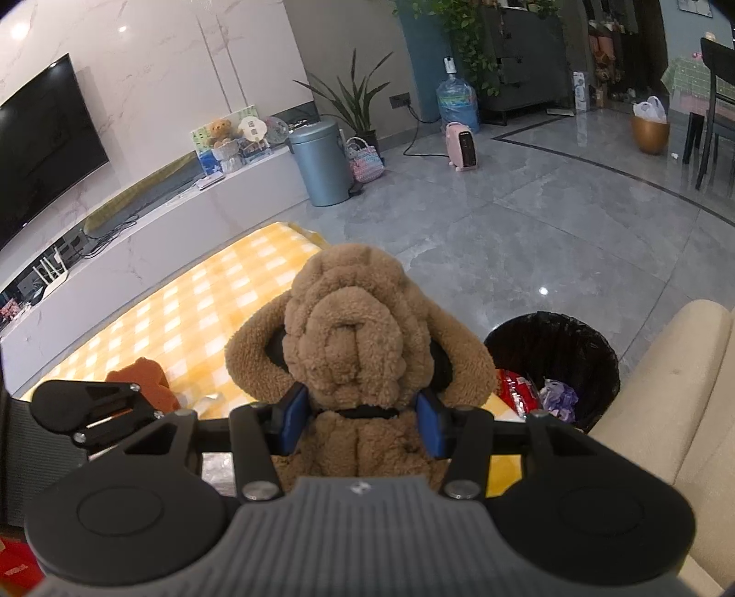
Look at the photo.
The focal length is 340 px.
Question: which one is more distant pixel [509, 178] or the black bin located at [556, 362]
A) pixel [509, 178] B) the black bin located at [556, 362]
Answer: A)

Question: Please estimate how far pixel [509, 178] lies from the brown plush dog located at [353, 330].
A) 1.16 meters B) 1.65 meters
Answer: B)

Question: Checking: how far is pixel [639, 146] from my camera right now?
A) 1.54 meters B) 4.04 meters C) 2.49 meters
Answer: A)

Question: How far into the scene is pixel [454, 54], counting from the camera?
A) 1.99 meters B) 1.09 meters
Answer: A)

Question: Work out whether the brown plush dog located at [353, 330] or pixel [649, 213] is the more distant one.
A) pixel [649, 213] B) the brown plush dog located at [353, 330]
Answer: A)

Question: Need depth of pixel [588, 79] from the camera.
A) 2.38 meters B) 4.65 meters
Answer: A)

Question: quick check: pixel [301, 300] or pixel [92, 234] closer to cam?
A) pixel [301, 300] B) pixel [92, 234]
Answer: A)

